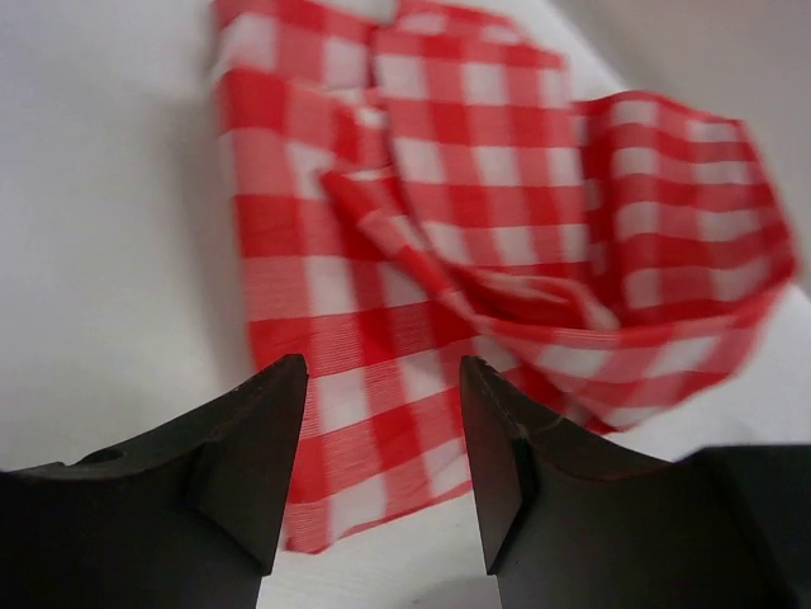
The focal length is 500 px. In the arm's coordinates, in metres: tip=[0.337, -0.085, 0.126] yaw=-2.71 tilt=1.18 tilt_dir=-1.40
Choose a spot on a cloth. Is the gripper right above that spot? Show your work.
Cloth: pixel (440, 209)
Going straight down, the gripper lands at: (272, 385)
Offset right in the image: about 0.083 m
Offset up in the image: about 0.101 m
Image right, in the arm's axes = (cos(yaw), sin(yaw)) = (cos(-2.71), sin(-2.71)) = (-0.908, -0.418)
Image up, in the arm's axes = (-sin(yaw), cos(yaw)) = (0.418, -0.908)
Move = offset right * image right + offset up * image up = 0.083 * (-0.908, -0.418) + 0.101 * (0.418, -0.908) = (-0.033, -0.126) m
New position = tip + move = (0.337, -0.085) + (-0.033, -0.126) = (0.304, -0.211) m
Distance to move = sqrt((-0.033)^2 + (-0.126)^2) = 0.130 m
Lined up (within 0.02 m)? 0.130 >= 0.02, so no
